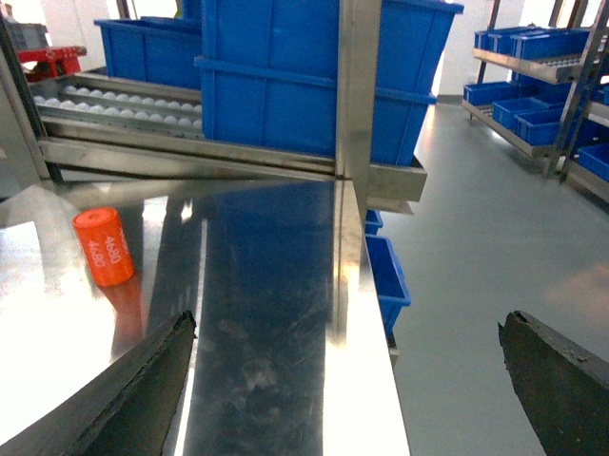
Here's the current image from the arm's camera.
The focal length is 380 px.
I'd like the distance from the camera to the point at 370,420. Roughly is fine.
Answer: 31 centimeters
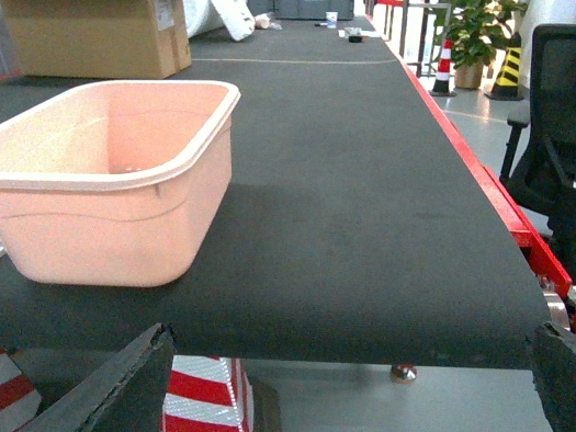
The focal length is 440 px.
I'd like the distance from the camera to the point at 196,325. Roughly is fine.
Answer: 46 centimeters
